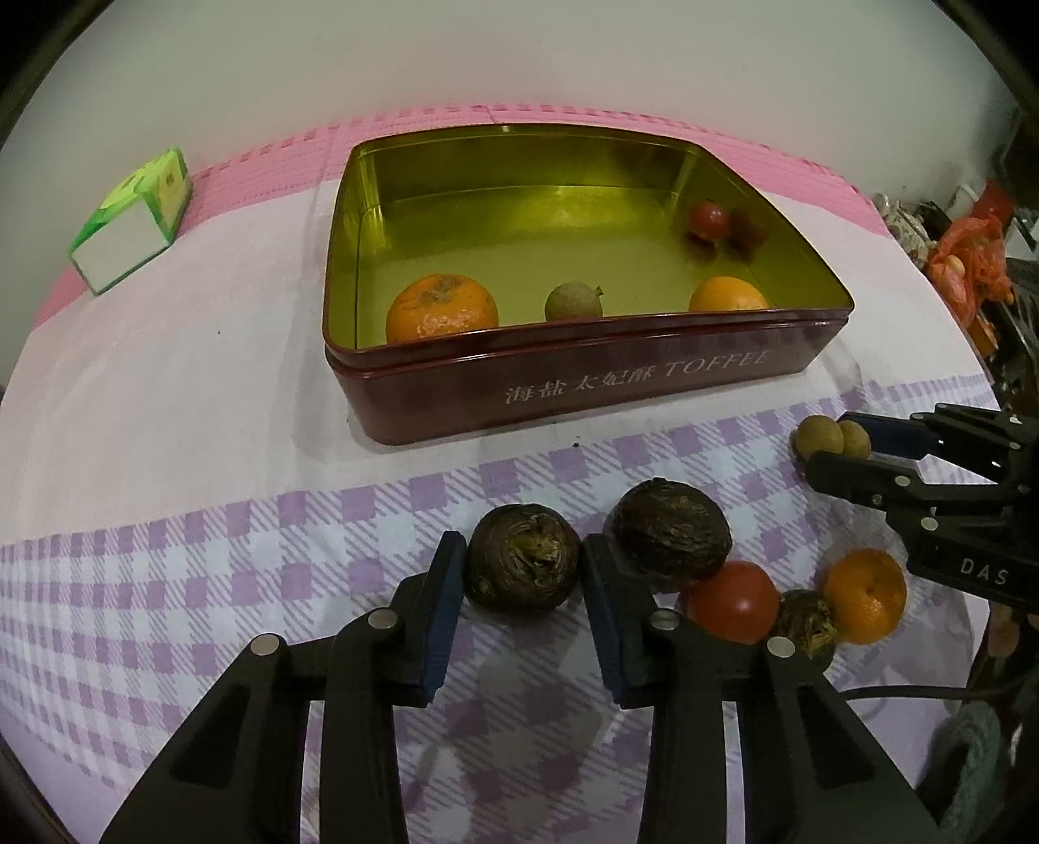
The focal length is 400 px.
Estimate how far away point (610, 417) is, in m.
0.154
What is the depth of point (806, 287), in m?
0.169
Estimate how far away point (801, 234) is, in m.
0.160
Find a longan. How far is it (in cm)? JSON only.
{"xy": [571, 302], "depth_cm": 15.0}
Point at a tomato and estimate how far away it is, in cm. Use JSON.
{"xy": [708, 219], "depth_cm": 20.3}
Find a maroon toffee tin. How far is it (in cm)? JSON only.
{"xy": [584, 389], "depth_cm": 13.9}
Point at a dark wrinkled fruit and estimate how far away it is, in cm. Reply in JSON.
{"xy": [523, 565], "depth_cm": 10.5}
